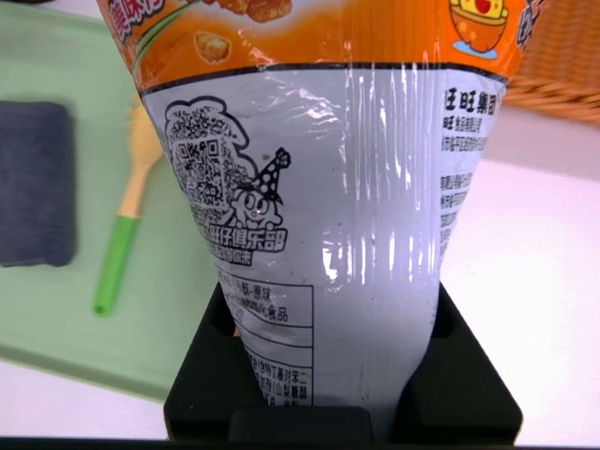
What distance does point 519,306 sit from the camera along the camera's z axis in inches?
11.74

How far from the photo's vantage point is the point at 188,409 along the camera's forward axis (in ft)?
0.215

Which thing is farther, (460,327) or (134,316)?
(134,316)

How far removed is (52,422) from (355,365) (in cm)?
32.7

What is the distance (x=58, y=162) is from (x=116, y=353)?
0.146m

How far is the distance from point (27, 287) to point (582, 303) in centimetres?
41.3

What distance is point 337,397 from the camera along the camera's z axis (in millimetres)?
68

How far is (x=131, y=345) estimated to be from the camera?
29.8cm

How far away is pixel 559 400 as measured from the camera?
292mm

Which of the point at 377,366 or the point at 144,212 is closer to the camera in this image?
the point at 377,366

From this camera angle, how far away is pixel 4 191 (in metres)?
0.255

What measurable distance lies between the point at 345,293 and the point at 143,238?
0.273 m

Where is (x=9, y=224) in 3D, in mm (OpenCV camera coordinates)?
(-189, 0, 254)

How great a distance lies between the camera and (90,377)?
29.5 cm

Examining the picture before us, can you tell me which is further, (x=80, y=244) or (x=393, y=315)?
(x=80, y=244)

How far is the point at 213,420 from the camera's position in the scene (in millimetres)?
64

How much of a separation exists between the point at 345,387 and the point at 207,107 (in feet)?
0.161

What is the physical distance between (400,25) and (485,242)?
281 millimetres

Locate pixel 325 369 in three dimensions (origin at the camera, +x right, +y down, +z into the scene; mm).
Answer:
(4, 24, 66)

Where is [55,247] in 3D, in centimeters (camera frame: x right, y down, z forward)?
(-17.0, 1.6, 27.4)

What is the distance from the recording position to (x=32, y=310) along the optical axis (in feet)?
0.986
